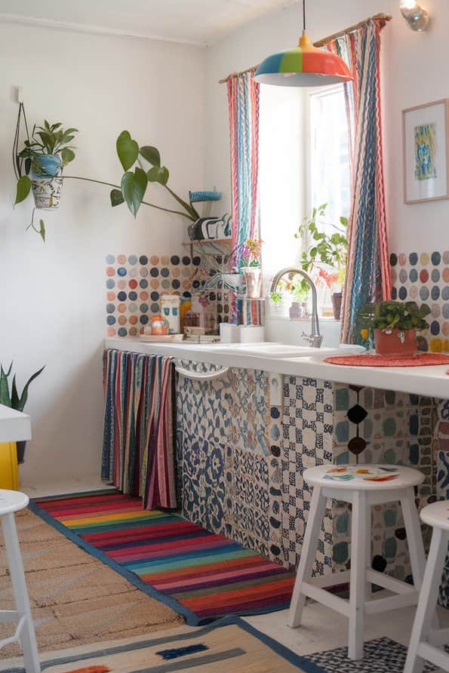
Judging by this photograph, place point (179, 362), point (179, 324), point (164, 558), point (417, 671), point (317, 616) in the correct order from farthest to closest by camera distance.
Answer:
point (179, 324), point (179, 362), point (164, 558), point (317, 616), point (417, 671)

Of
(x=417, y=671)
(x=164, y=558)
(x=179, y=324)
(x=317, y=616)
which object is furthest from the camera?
(x=179, y=324)

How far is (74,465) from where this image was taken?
5168mm

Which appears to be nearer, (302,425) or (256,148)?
(302,425)

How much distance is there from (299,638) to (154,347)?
2069mm

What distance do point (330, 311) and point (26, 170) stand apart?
1.92 meters

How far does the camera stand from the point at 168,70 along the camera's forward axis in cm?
535

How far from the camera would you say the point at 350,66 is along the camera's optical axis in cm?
392

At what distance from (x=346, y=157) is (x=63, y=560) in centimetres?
245

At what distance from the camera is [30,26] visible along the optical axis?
16.2ft

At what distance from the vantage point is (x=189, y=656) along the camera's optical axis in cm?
265

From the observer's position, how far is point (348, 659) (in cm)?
259

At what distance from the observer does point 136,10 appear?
4.74 m

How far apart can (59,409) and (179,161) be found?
1710 millimetres

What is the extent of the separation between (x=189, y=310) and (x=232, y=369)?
159cm

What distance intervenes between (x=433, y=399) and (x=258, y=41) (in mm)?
2582

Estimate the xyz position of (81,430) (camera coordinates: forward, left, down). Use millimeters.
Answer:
(5174, 856, 564)

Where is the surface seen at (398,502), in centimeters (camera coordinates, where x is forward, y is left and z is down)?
(324, -66, 63)

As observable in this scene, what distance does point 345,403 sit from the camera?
3.12 metres

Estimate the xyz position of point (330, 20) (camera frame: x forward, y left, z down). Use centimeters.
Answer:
(422, -53, -157)

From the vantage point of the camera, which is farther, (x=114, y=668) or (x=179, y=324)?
(x=179, y=324)

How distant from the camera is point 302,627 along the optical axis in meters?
2.87

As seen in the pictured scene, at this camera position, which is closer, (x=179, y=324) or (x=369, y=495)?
(x=369, y=495)
